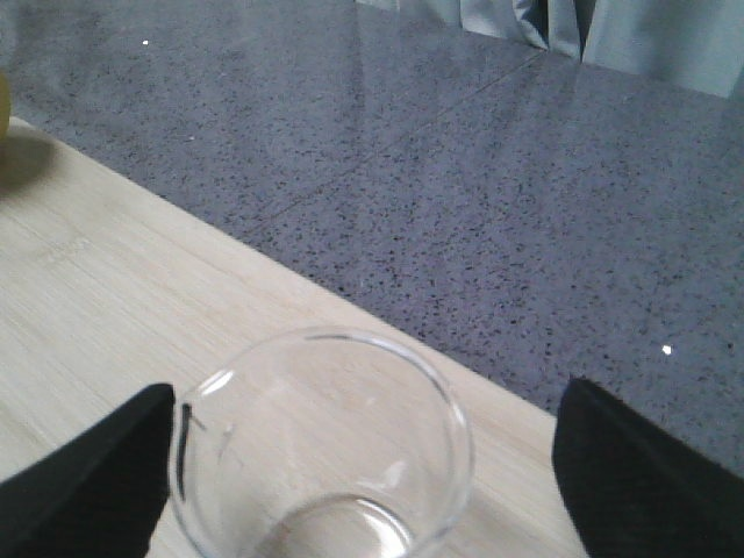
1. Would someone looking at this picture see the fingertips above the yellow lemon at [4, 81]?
No.
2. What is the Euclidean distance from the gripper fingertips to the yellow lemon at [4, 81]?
24.5 centimetres.
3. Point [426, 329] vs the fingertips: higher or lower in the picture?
Higher.
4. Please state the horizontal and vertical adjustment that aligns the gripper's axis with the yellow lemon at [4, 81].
Left: 16.4 centimetres and up: 5.8 centimetres.
